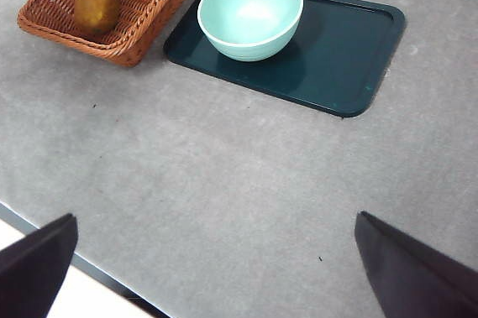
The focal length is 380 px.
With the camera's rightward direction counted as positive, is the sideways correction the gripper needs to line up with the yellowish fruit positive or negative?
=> negative
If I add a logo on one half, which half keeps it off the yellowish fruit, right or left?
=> right
